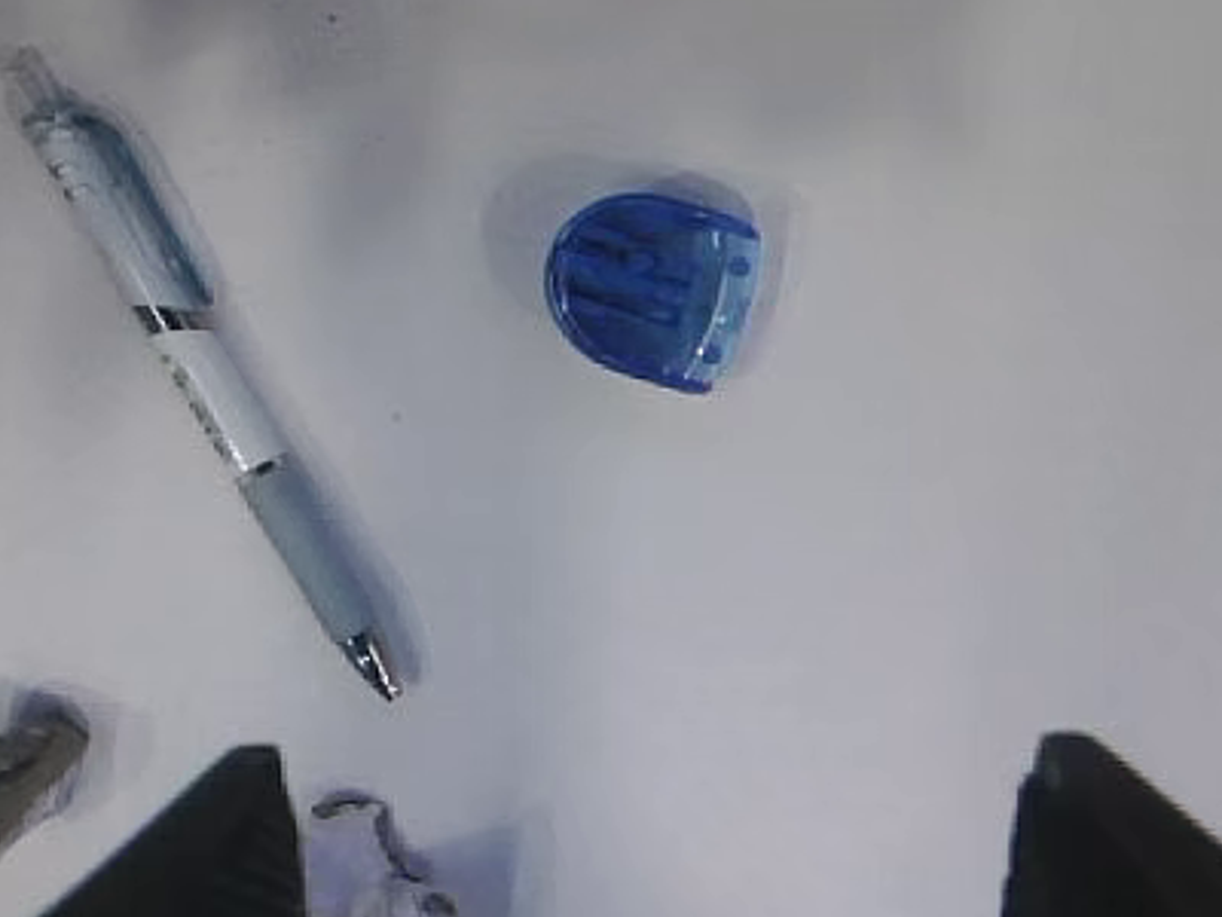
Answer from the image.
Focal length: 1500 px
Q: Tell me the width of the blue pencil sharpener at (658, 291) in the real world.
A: 4.2 centimeters
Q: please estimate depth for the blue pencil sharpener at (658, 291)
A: 29.7 centimeters
